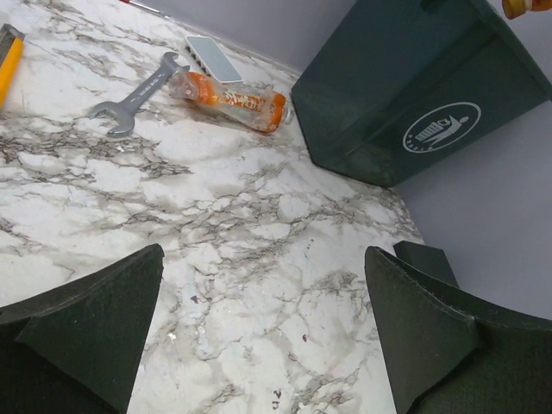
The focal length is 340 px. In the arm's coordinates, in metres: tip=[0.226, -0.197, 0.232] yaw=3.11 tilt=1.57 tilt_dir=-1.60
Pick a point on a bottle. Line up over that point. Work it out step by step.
Bottle: at (260, 108)
Going straight down, the gripper lands at: (114, 366)
Error right in the picture ≈ 0.093 m
Error up in the picture ≈ 0.398 m
Picture right, in the arm's axes = (cos(yaw), sin(yaw)) = (cos(3.11), sin(3.11)) = (-1.000, 0.032)
Picture up, in the arm's axes = (-sin(yaw), cos(yaw)) = (-0.032, -1.000)
Move = error right × picture right + error up × picture up = 0.093 × (-1.000, 0.032) + 0.398 × (-0.032, -1.000) = (-0.106, -0.395) m
New position = tip + move = (0.226, -0.197) + (-0.106, -0.395) = (0.120, -0.592) m
Distance to move = √((-0.106)² + (-0.395)²) = 0.409 m
Lined up already (within 0.02 m)? 0.409 ≥ 0.02, so no
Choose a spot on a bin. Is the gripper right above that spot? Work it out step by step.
Bin: at (412, 79)
Going straight down, the gripper lands at: (114, 366)
Error right in the picture ≈ 0.233 m
Error up in the picture ≈ 0.374 m
Picture right, in the arm's axes = (cos(yaw), sin(yaw)) = (cos(3.11), sin(3.11)) = (-1.000, 0.032)
Picture up, in the arm's axes = (-sin(yaw), cos(yaw)) = (-0.032, -1.000)
Move = error right × picture right + error up × picture up = 0.233 × (-1.000, 0.032) + 0.374 × (-0.032, -1.000) = (-0.245, -0.367) m
New position = tip + move = (0.226, -0.197) + (-0.245, -0.367) = (-0.019, -0.564) m
Distance to move = √((-0.245)² + (-0.367)²) = 0.441 m
Lined up (within 0.02 m)? 0.441 ≥ 0.02, so no
